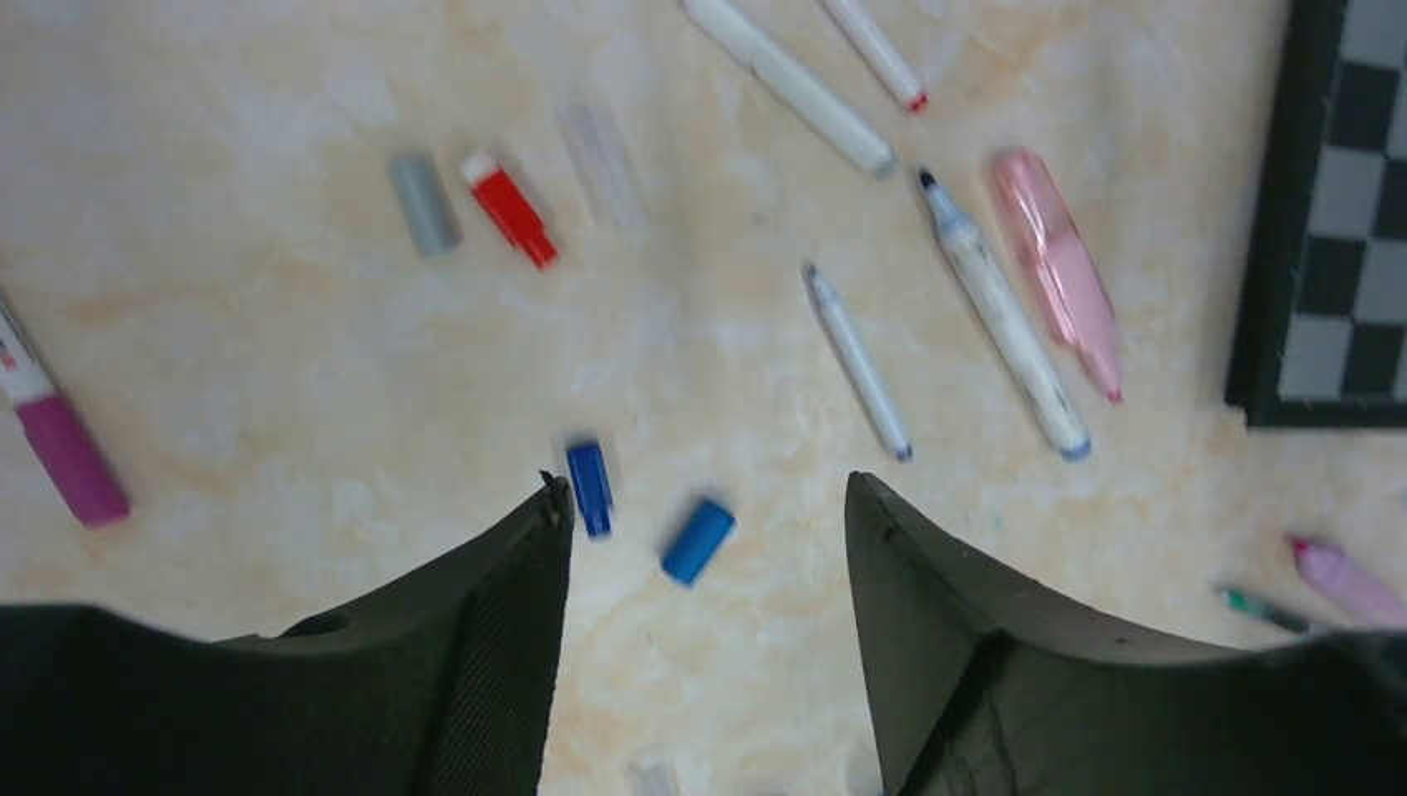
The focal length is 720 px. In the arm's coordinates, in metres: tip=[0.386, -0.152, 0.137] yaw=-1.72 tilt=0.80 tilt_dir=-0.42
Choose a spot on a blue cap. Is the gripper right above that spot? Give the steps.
Blue cap: at (710, 523)
Spot straight below the gripper: (629, 419)
Error right in the image: about 0.028 m
Error up in the image: about -0.038 m
Image right, in the arm's axes = (cos(yaw), sin(yaw)) = (cos(-1.72), sin(-1.72)) = (-0.149, -0.989)
Image up, in the arm's axes = (-sin(yaw), cos(yaw)) = (0.989, -0.149)
Move = error right * image right + error up * image up = 0.028 * (-0.149, -0.989) + (-0.038) * (0.989, -0.149) = (-0.042, -0.022) m
New position = tip + move = (0.386, -0.152) + (-0.042, -0.022) = (0.344, -0.174) m
Length of the move = sqrt((-0.042)^2 + (-0.022)^2) = 0.047 m
Lined up (within 0.02 m)? 0.047 >= 0.02, so no
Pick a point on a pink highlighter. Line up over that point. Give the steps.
Pink highlighter: at (1052, 256)
Spot straight below the gripper: (629, 419)
Error right in the image: about 0.167 m
Error up in the image: about 0.061 m
Image right, in the arm's axes = (cos(yaw), sin(yaw)) = (cos(-1.72), sin(-1.72)) = (-0.149, -0.989)
Image up, in the arm's axes = (-sin(yaw), cos(yaw)) = (0.989, -0.149)
Move = error right * image right + error up * image up = 0.167 * (-0.149, -0.989) + 0.061 * (0.989, -0.149) = (0.035, -0.174) m
New position = tip + move = (0.386, -0.152) + (0.035, -0.174) = (0.421, -0.326) m
Length of the move = sqrt(0.035^2 + (-0.174)^2) = 0.177 m
Lined up already (within 0.02 m)? 0.177 >= 0.02, so no
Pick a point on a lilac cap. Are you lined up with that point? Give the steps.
Lilac cap: at (55, 431)
Spot straight below the gripper: (629, 419)
Error right in the image: about -0.170 m
Error up in the image: about 0.003 m
Image right, in the arm's axes = (cos(yaw), sin(yaw)) = (cos(-1.72), sin(-1.72)) = (-0.149, -0.989)
Image up, in the arm's axes = (-sin(yaw), cos(yaw)) = (0.989, -0.149)
Move = error right * image right + error up * image up = -0.170 * (-0.149, -0.989) + 0.003 * (0.989, -0.149) = (0.028, 0.168) m
New position = tip + move = (0.386, -0.152) + (0.028, 0.168) = (0.414, 0.016) m
Length of the move = sqrt(0.028^2 + 0.168^2) = 0.170 m
Lined up (within 0.02 m)? 0.170 >= 0.02, so no
